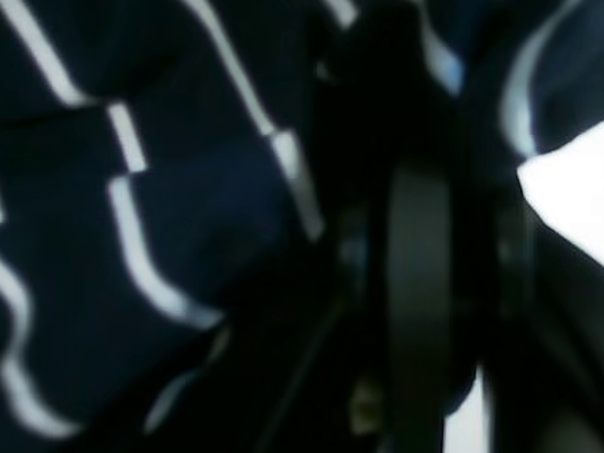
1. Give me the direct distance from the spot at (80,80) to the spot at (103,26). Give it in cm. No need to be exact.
The distance is about 1 centimetre.
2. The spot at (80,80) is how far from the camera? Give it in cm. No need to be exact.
That's 15 centimetres.
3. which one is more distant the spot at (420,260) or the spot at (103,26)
The spot at (103,26), by depth.
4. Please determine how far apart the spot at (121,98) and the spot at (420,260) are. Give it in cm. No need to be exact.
About 8 centimetres.
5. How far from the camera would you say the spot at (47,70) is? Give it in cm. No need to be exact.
Its depth is about 15 centimetres.
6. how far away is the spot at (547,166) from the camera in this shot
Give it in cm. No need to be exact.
The spot at (547,166) sits about 17 centimetres away.
